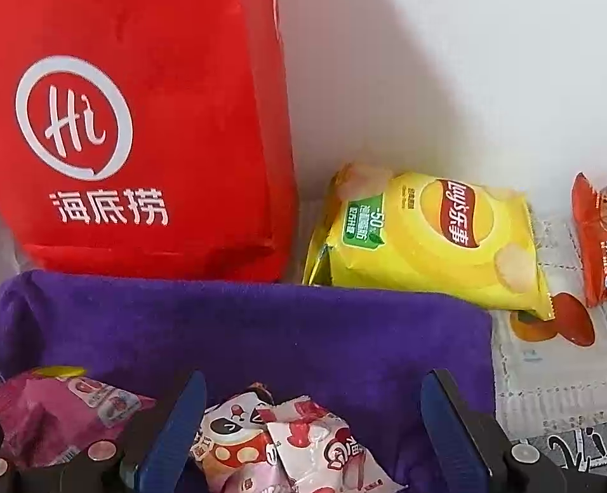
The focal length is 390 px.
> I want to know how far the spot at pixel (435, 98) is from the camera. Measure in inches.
11.2 inches
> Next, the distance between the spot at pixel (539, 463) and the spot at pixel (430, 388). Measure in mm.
42 millimetres
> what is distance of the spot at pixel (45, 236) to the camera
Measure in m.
0.259 metres
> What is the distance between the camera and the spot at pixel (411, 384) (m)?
0.223 metres
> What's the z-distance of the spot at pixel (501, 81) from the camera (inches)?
10.4 inches
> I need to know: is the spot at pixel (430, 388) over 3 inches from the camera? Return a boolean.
true
